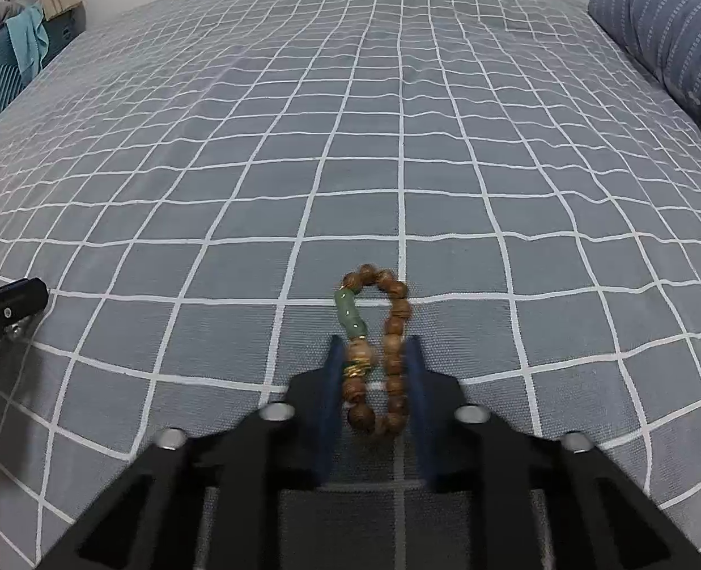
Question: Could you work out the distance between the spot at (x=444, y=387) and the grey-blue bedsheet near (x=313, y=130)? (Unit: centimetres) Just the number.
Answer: 21.0

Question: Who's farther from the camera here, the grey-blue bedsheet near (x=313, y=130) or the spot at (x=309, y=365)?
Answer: grey-blue bedsheet near (x=313, y=130)

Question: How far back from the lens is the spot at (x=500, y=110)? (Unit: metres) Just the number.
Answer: 0.259

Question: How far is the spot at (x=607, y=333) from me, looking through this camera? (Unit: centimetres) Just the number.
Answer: 12.1

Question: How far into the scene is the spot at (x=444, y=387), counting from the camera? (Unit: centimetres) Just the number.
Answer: 8.8

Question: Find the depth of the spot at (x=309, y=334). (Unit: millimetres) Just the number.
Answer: 133

